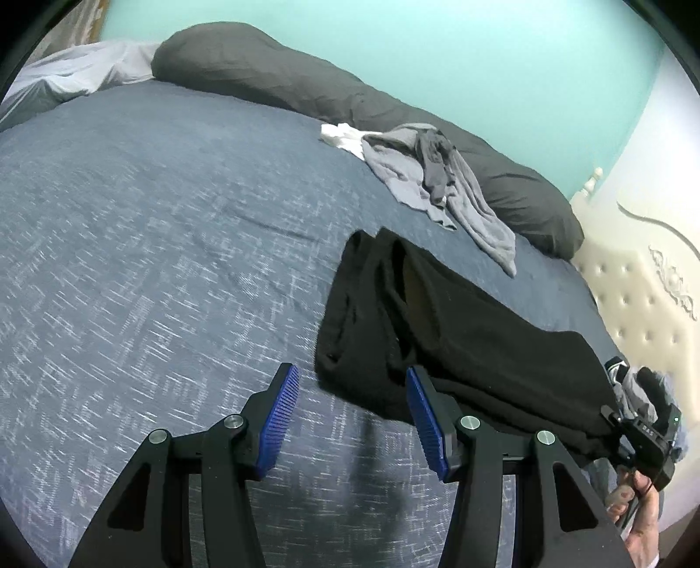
Q1. I'd like to know how much farther the spot at (580, 298) is than the dark bolster pillow at (306, 83) from where the camera is.
A1. 18.7 centimetres

Q2. depth of the spot at (218, 125)
A2. 39.0 centimetres

Q3. By how much does the camera's distance to the spot at (304, 241) exceed its distance to the spot at (399, 483)?
A3. 11.2 centimetres

Q4. If you stretched a string from the spot at (218, 125) straight to the blue bedspread at (153, 262), how long would it be?
A4. 39.4 centimetres

Q5. The blue bedspread at (153, 262) or the spot at (428, 109): which one is nearer the camera?
A5. The blue bedspread at (153, 262)

Q6. Estimate the distance between the camera and the spot at (525, 122).
A6. 79.8 centimetres

Q7. Give me the range from the camera to the spot at (155, 241).
A7. 17.0 centimetres

